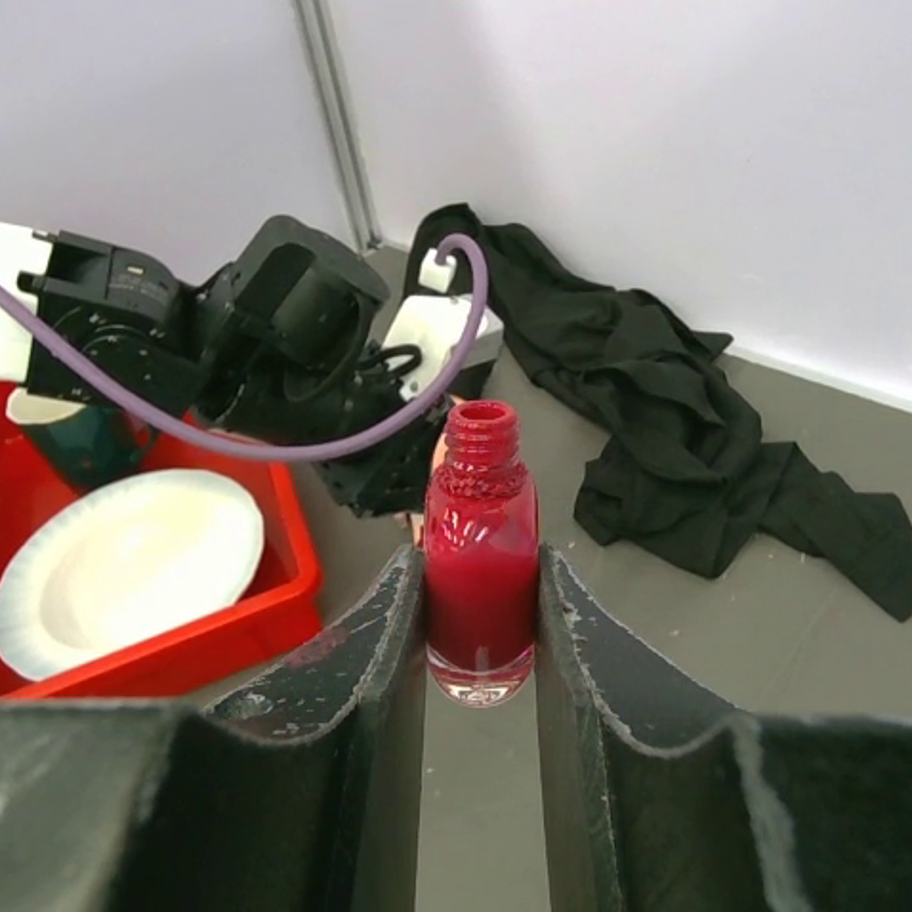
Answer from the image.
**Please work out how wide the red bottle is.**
Best guess: 0.7 inches.

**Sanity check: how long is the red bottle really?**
2.2 inches end to end.

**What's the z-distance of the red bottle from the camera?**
It's roughly 4.8 inches from the lens.

